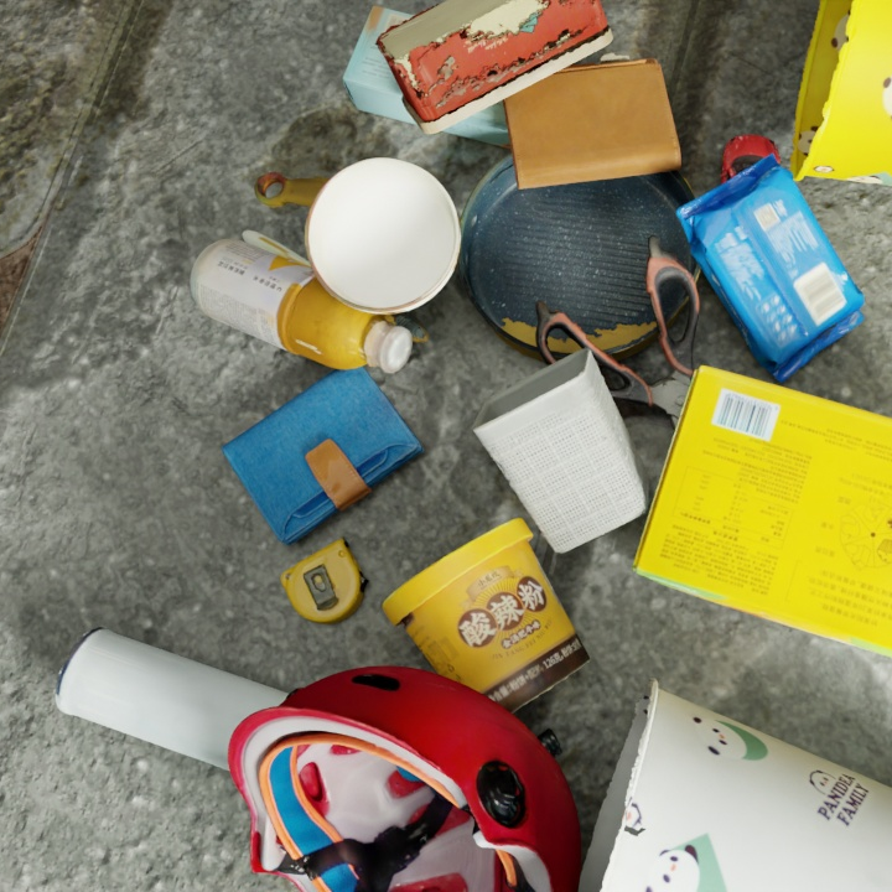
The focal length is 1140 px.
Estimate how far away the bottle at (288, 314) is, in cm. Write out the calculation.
Edges: (194, 263), (410, 356)
Actual size parallel to the image plane ≈ 18.6 cm
Apparent size = sqrt((410 - 194)^2 + (356 - 263)^2) = 235 px
Distance from the camera = focal length * actual size / apparent size = 1140 * 18.6 / 235 = 90.2 cm
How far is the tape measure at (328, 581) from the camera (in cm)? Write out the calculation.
Edges: (291, 605), (360, 567)
Actual size parallel to the image plane ≈ 6.0 cm
Apparent size = sqrt((360 - 291)^2 + (605 - 567)^2) = 79 px
Distance from the camera = focal length * actual size / apparent size = 1140 * 6.0 / 79 = 86.6 cm
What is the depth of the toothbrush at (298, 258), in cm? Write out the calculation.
Edges: (246, 230), (429, 339)
Actual size parallel to the image plane ≈ 17.7 cm
Apparent size = sqrt((429 - 246)^2 + (339 - 230)^2) = 213 px
Distance from the camera = focal length * actual size / apparent size = 1140 * 17.7 / 213 = 94.7 cm
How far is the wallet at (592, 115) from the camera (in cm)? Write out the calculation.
Edges: (509, 133), (672, 113)
Actual size parallel to the image plane ≈ 13.0 cm
Apparent size = sqrt((672 - 509)^2 + (133 - 113)^2) = 164 px
Distance from the camera = focal length * actual size / apparent size = 1140 * 13.0 / 164 = 90.4 cm
